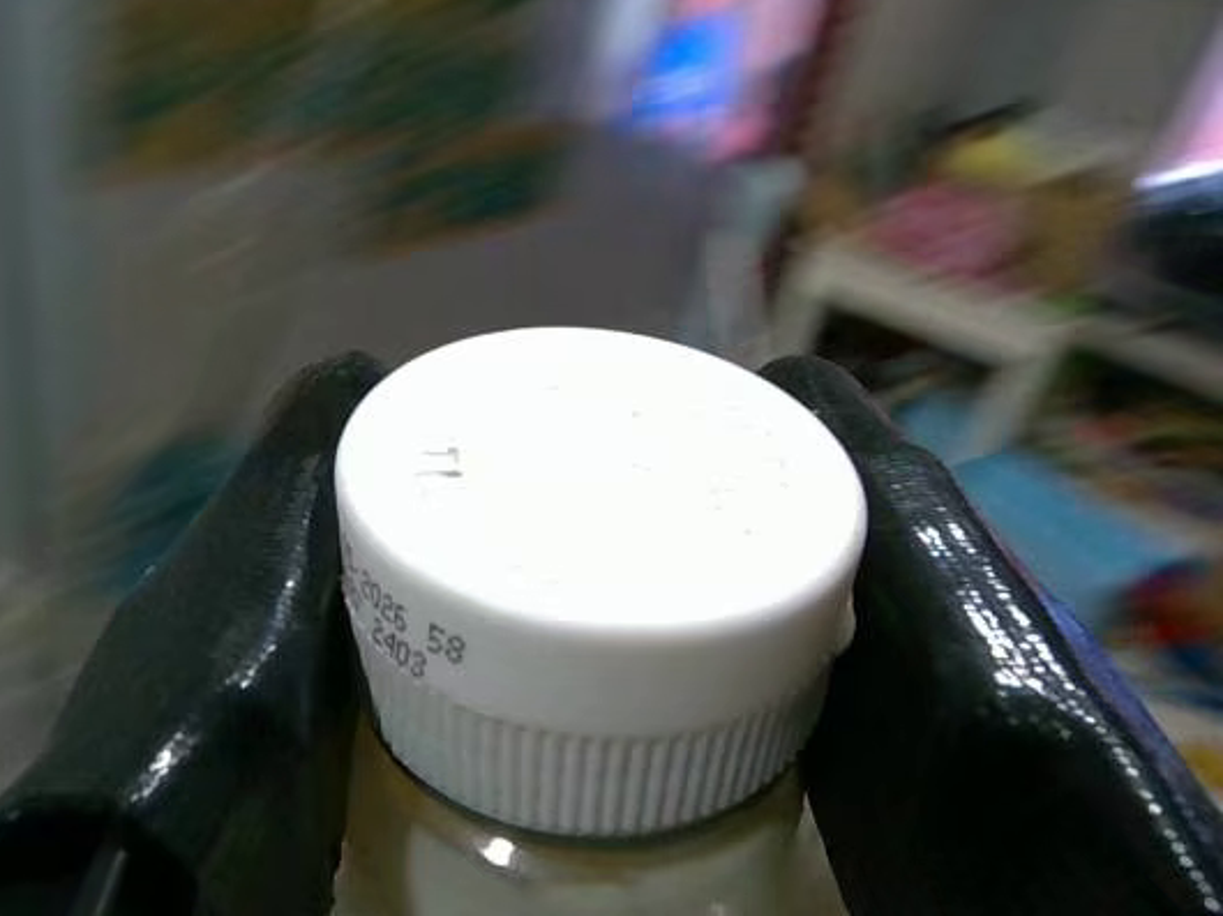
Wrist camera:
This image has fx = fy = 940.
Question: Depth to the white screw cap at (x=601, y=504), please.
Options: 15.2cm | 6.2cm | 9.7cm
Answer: 6.2cm

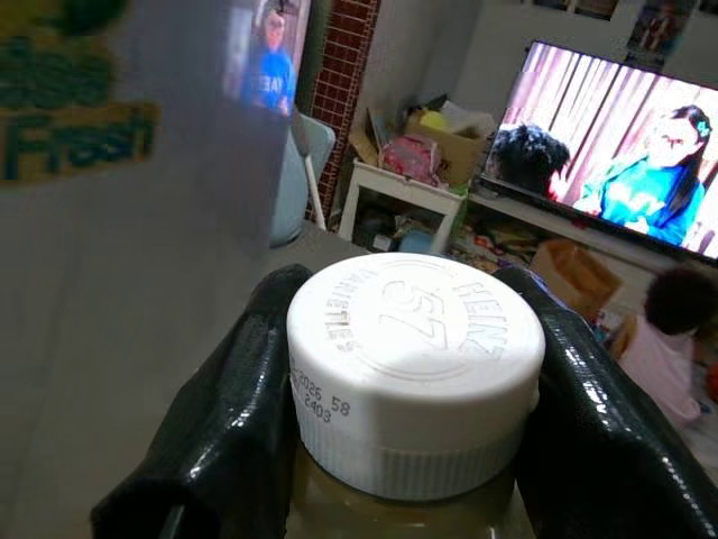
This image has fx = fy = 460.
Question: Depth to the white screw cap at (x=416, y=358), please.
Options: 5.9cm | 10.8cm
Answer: 5.9cm

